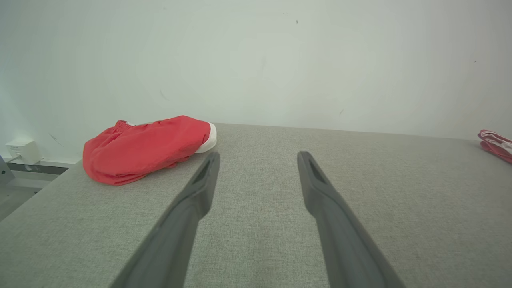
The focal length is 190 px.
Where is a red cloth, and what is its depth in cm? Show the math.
Location: (130, 151)
Opposite edges: (83, 166), (206, 122)
Size in the image = sqrt((206 - 83)^2 + (166 - 122)^2) = 131 px
True size: about 19.6 cm
Distance from the camera = focal length * true size / size in the image = 190 * 19.6 / 131 = 28.4 cm
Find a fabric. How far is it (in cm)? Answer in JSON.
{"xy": [424, 187], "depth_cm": 29.3}
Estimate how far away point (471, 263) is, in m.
0.197
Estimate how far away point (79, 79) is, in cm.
60.6
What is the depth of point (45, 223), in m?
0.220
